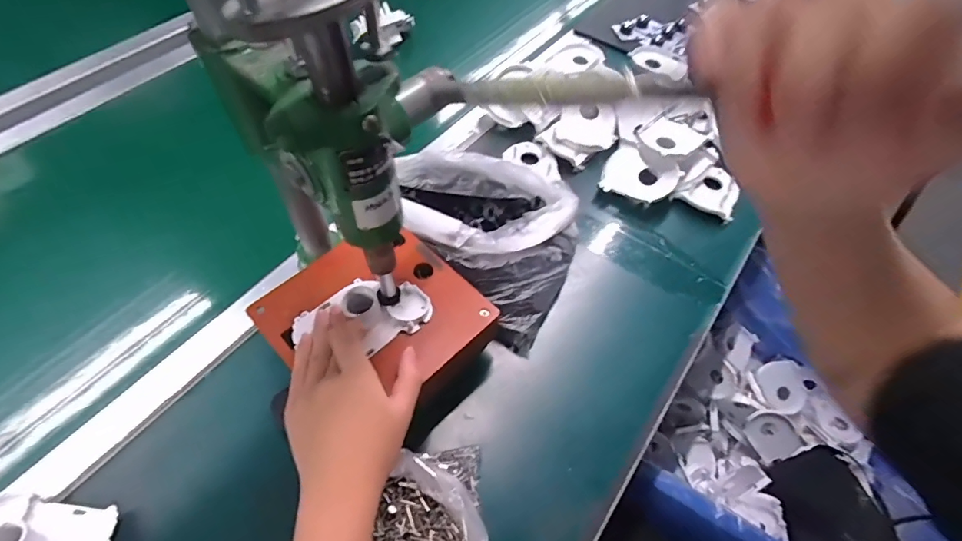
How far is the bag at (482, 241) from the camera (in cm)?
48.7
